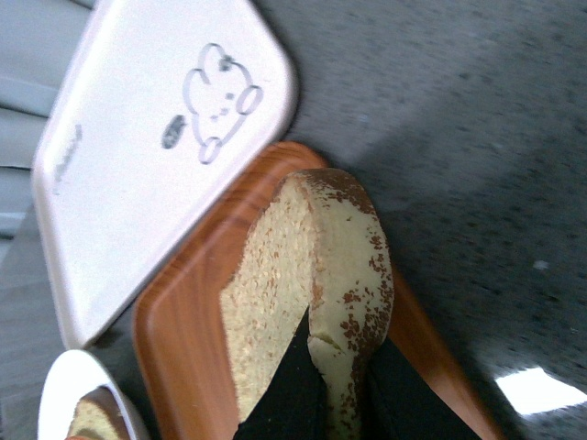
**Point to a slice.**
column 275, row 303

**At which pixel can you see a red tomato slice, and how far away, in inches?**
I can't answer that: there isn't a red tomato slice in the photo.

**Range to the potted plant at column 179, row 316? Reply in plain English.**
This photo doesn't show any potted plant.

**Is the spot at pixel column 322, row 371 located more distant from the camera compared to the spot at pixel column 481, row 221? (Y/N)**
N.

**Next, the distance between the spot at pixel column 573, row 175 and the spot at pixel column 162, row 33. Reply in plain English.**
It's about 11.5 inches.

